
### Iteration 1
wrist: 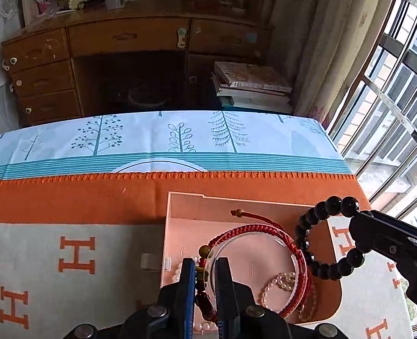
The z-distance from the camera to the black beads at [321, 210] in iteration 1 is 16.8 cm.

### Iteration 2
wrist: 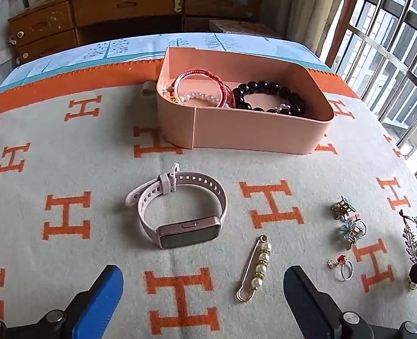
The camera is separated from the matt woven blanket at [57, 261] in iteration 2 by 14.2 cm.
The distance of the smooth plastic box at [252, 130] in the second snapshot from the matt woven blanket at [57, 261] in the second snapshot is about 19.6 cm.

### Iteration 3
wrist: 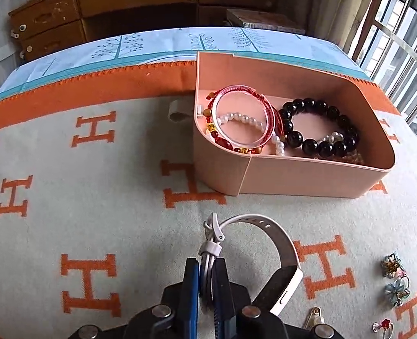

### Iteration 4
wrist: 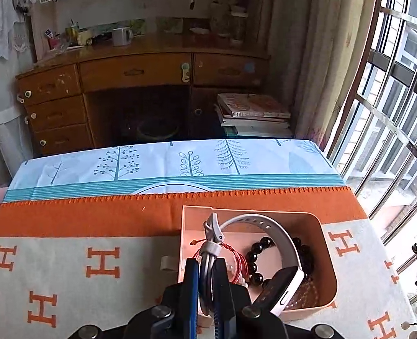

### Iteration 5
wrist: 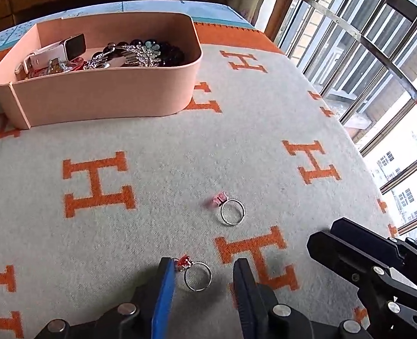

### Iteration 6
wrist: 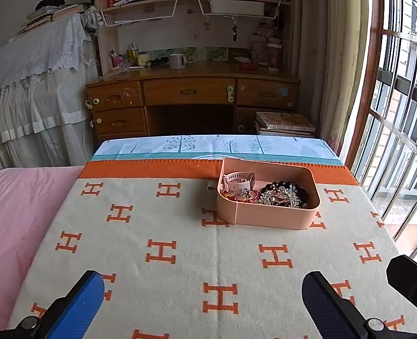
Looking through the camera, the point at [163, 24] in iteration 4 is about 124.2 cm away.
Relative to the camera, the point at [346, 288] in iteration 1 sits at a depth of 22.9 cm.
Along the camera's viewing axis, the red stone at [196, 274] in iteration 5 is 12.2 cm out.
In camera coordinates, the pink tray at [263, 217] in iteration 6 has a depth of 36.4 cm.
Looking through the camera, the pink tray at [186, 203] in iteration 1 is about 24.0 cm away.
